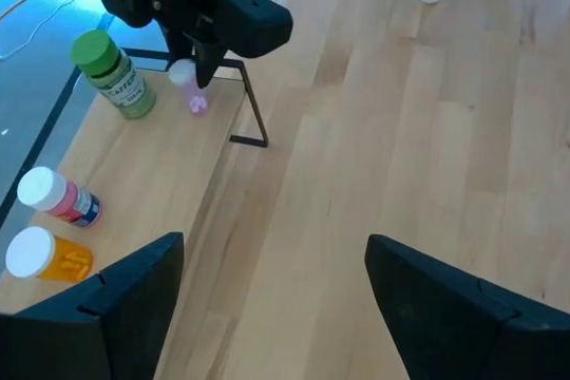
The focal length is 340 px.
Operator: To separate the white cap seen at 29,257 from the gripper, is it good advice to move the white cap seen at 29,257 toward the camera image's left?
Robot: yes
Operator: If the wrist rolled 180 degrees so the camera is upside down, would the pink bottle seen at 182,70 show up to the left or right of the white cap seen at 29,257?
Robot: left
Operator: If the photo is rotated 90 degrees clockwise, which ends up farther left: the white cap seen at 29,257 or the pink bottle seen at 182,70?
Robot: the white cap
